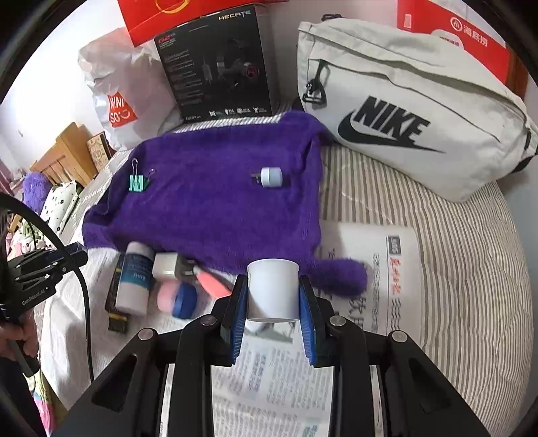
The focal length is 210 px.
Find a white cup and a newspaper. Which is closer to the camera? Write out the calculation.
White cup: pixel (273, 279), depth: about 10.3 cm
Newspaper: pixel (271, 393), depth: about 12.6 cm
Compare the depths: 10.3 < 12.6
Answer: white cup
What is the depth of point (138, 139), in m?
0.375
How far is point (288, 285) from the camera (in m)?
0.104
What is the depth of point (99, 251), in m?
0.235
